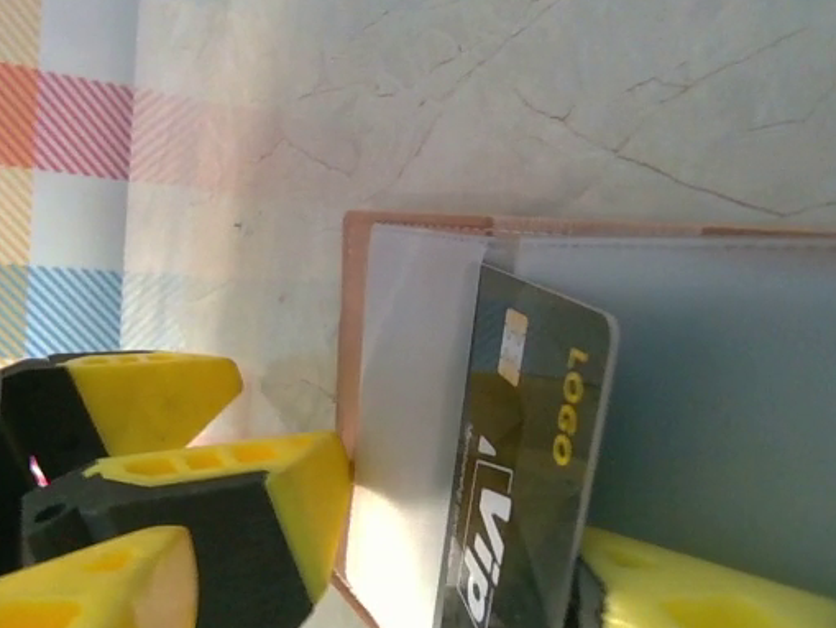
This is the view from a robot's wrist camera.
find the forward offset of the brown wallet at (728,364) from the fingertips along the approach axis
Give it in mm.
9
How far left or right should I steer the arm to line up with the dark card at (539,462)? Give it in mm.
right by 22
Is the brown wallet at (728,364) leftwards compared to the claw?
No.
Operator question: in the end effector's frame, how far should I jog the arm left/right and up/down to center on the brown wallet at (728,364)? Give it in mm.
right by 50, up by 27
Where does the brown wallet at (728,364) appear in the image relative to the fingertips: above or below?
Above.
